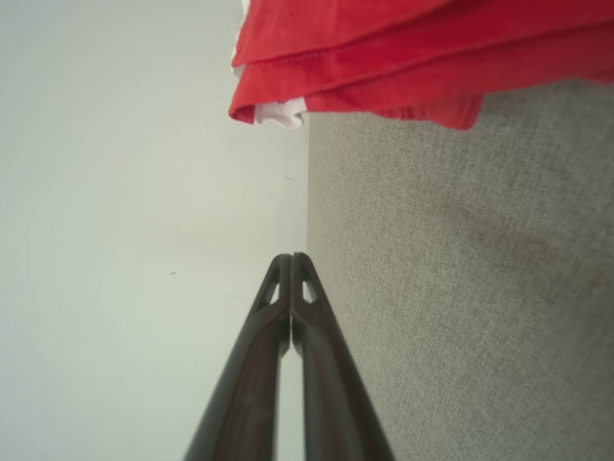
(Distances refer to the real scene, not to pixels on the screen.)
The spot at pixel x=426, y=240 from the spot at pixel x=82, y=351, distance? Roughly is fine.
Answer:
It comes to 74 cm.
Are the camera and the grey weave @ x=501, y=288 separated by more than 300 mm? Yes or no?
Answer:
no
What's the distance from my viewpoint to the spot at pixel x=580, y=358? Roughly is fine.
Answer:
Depth: 10 cm.
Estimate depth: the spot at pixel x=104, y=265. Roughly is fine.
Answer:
55 cm.
